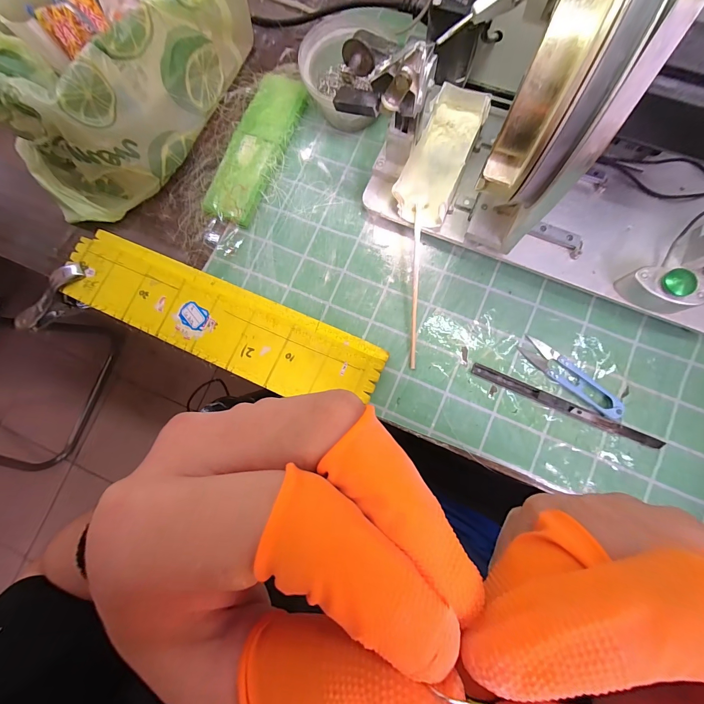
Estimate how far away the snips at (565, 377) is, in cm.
29.7
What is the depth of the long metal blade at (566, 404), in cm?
29.4
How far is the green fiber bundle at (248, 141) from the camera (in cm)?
35.6
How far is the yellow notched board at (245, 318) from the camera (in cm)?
32.6
